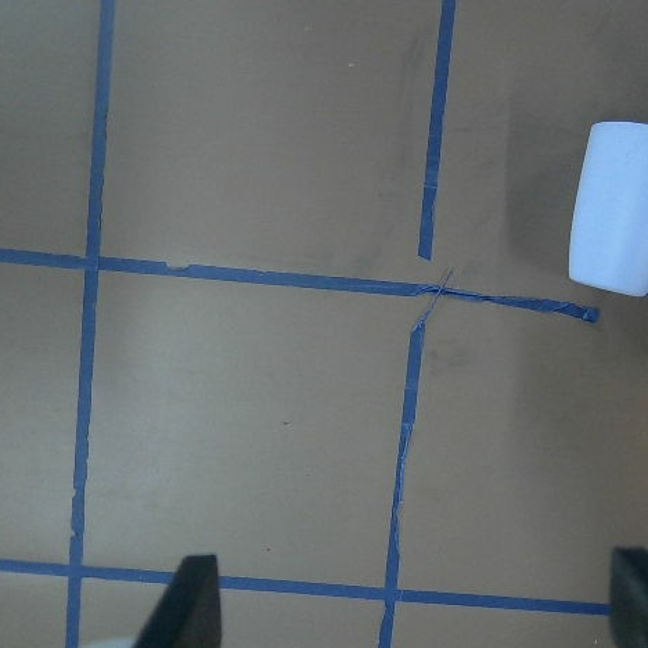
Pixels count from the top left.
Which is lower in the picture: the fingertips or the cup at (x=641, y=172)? The fingertips
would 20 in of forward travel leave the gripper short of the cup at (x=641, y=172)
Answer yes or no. No
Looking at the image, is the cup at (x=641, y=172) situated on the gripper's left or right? right
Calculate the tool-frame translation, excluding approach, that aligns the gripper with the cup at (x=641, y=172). Right 6.4 in, up 5.3 in
